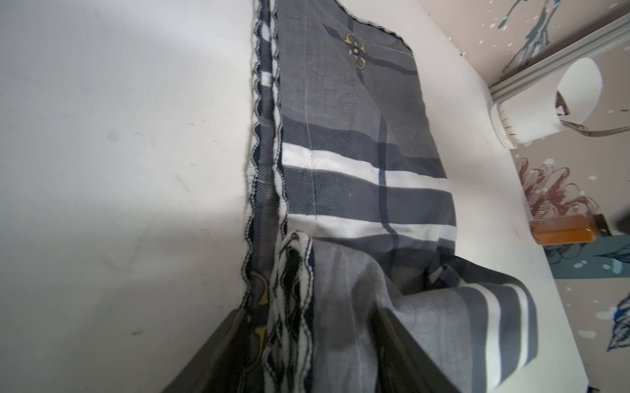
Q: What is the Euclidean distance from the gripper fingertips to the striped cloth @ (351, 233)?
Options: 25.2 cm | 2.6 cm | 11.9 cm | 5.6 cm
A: 5.6 cm
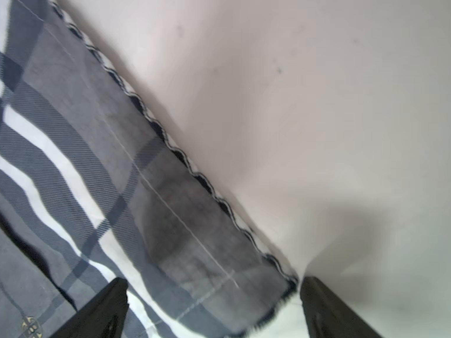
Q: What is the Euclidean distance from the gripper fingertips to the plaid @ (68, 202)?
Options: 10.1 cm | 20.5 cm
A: 10.1 cm
